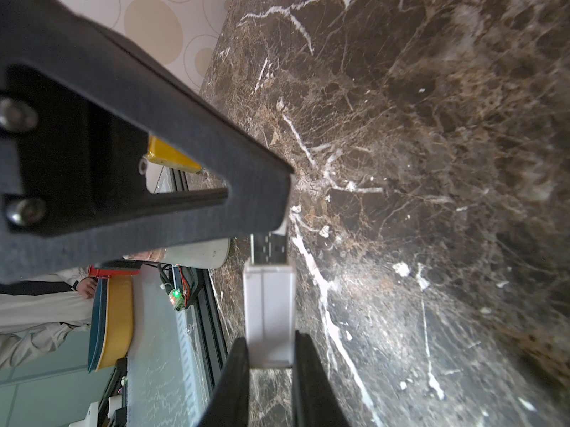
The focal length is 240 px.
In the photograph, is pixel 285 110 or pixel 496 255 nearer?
pixel 496 255

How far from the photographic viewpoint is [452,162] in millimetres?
137

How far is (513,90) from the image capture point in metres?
0.123

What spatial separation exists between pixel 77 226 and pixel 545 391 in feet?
0.581

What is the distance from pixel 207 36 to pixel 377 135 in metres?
0.494

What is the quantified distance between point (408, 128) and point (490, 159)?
0.156 ft

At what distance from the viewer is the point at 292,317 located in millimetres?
85

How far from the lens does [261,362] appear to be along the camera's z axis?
8.9 cm

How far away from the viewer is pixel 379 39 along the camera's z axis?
0.601 ft

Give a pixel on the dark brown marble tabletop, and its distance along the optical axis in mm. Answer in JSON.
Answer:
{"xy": [450, 185], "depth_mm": 137}

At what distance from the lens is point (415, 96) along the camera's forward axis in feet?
0.516

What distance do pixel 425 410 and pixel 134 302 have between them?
0.731 metres

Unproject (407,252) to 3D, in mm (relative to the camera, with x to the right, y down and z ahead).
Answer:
(73, 22, 148)

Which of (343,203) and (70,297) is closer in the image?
(343,203)

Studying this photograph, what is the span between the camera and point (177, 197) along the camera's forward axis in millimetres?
82

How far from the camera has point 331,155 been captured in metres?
0.202

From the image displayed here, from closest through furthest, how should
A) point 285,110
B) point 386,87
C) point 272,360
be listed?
point 272,360 < point 386,87 < point 285,110

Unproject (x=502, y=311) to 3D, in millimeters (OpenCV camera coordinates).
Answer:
(99, 42, 115)
